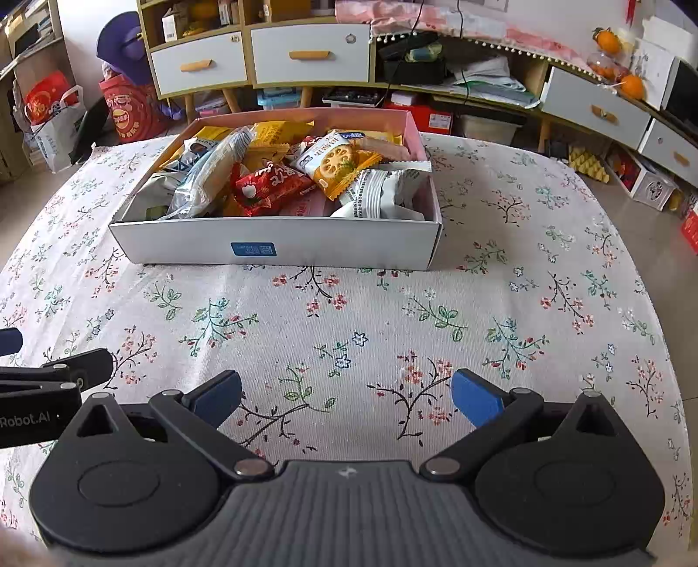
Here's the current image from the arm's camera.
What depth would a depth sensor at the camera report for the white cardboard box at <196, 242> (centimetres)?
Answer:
20.9 cm
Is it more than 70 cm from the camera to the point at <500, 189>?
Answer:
No
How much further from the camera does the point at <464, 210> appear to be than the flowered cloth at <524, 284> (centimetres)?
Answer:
4.9 cm
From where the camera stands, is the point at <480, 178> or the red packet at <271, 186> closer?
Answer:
The red packet at <271, 186>
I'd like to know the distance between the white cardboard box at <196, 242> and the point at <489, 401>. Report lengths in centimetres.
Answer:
20.2 cm
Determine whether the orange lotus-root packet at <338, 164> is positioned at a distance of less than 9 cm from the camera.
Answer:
No
